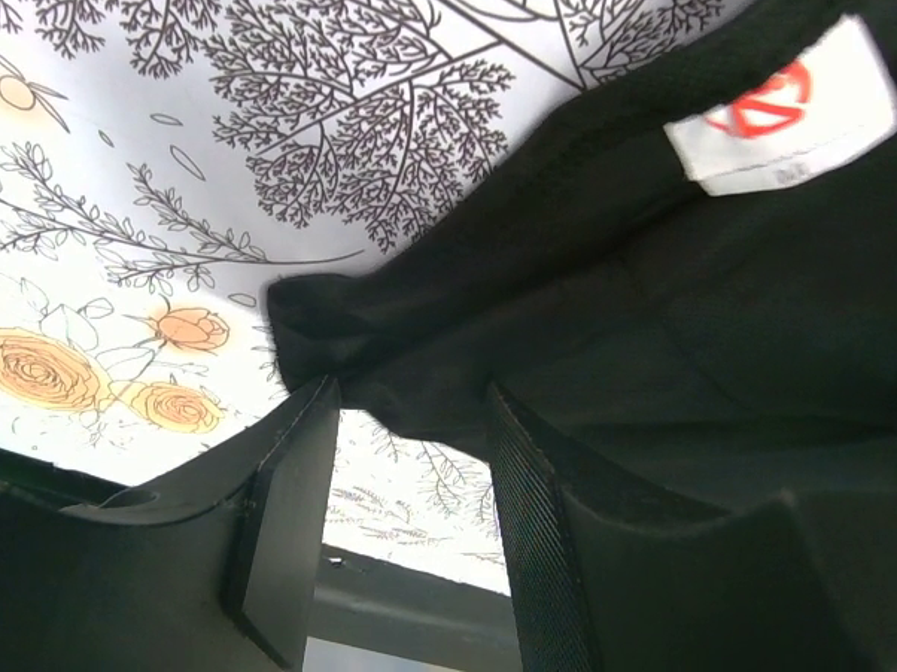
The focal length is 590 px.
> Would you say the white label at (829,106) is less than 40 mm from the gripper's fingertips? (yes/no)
No
